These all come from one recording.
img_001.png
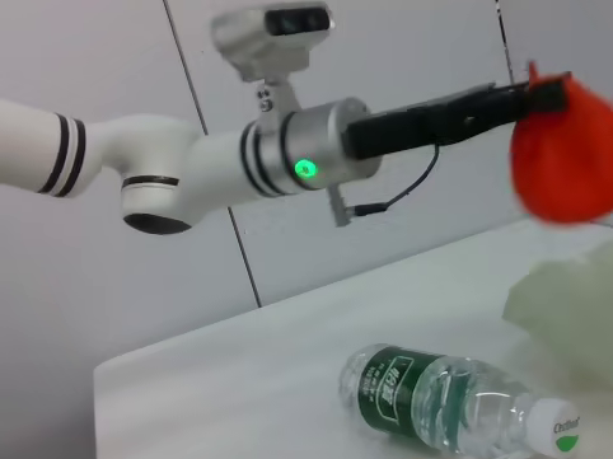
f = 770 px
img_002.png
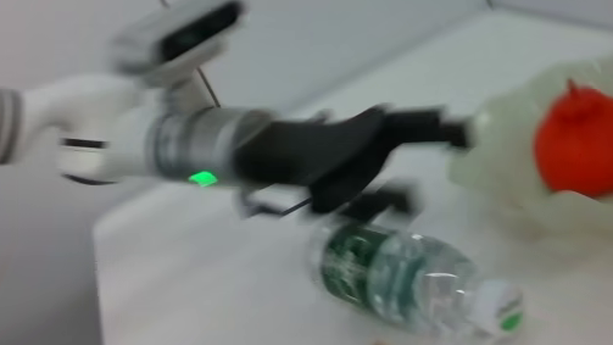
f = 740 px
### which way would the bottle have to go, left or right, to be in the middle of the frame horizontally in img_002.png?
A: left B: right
A

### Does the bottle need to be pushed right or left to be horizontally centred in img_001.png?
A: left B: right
A

